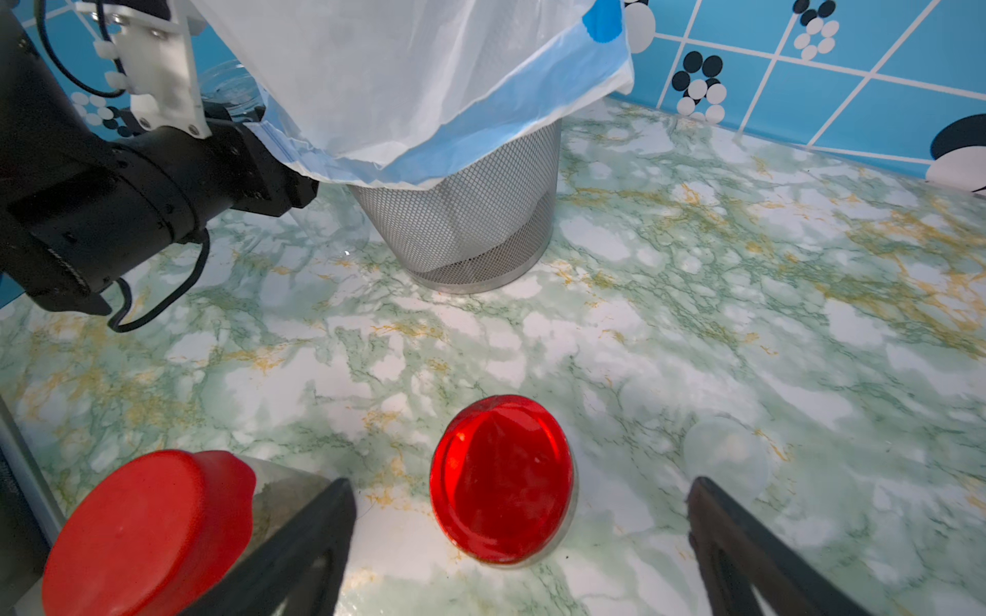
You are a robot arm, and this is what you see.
Q1. How far into the scene is the red-lidded jar at (505,482), counting from the camera?
A1. 5.7 inches

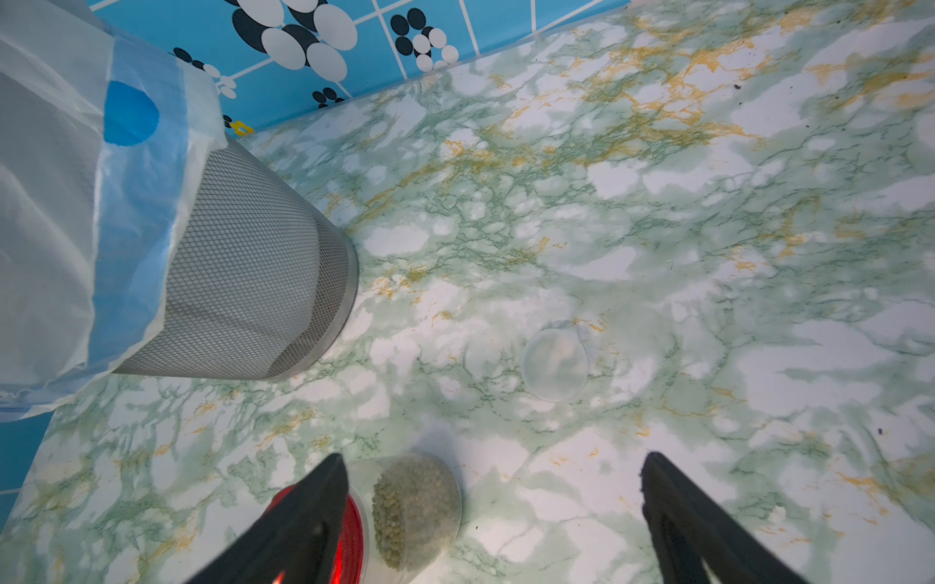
Q2. How far into the scene is the thin translucent plastic bag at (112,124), counting from the camera?
A2. 5.6 inches

